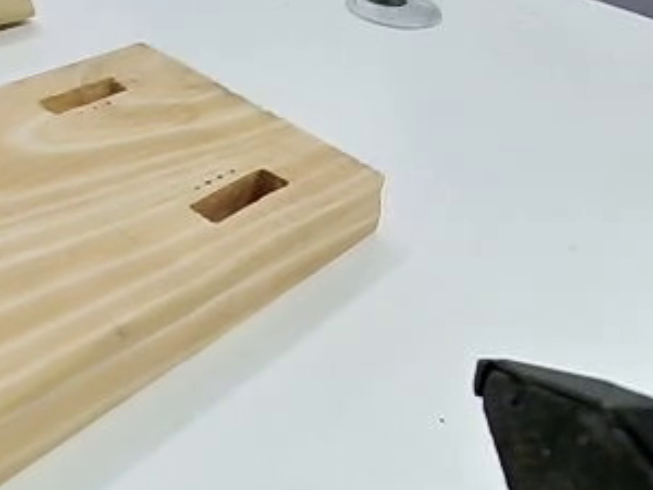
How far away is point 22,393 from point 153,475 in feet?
0.13

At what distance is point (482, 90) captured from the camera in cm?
35.1

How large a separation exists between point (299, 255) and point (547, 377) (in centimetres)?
14.1

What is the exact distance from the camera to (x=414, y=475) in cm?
18.0

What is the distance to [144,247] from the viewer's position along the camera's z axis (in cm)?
19.5

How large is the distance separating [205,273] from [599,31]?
32.0 cm

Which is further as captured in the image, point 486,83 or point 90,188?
point 486,83

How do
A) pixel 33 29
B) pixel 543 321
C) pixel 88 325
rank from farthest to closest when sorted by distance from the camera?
pixel 33 29
pixel 543 321
pixel 88 325

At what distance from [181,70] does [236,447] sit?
17.0cm

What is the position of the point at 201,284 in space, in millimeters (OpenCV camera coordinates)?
(-37, 12, 193)

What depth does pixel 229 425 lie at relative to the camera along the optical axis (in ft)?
0.59

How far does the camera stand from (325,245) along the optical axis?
232 mm

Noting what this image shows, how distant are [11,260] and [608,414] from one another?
16.3 cm

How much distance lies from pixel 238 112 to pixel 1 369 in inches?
5.64

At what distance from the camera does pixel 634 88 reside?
0.37 meters

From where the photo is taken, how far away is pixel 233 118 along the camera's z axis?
25.7cm

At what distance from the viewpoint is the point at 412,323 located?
22.2 centimetres

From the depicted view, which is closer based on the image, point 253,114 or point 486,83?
point 253,114

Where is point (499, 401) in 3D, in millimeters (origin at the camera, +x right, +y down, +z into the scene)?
(24, 23, 96)

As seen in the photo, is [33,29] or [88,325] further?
[33,29]

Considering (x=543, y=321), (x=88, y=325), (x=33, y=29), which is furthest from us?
(x=33, y=29)

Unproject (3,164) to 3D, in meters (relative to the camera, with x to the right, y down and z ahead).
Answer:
(-0.109, -0.027, 0.215)

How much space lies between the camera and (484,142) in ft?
1.03
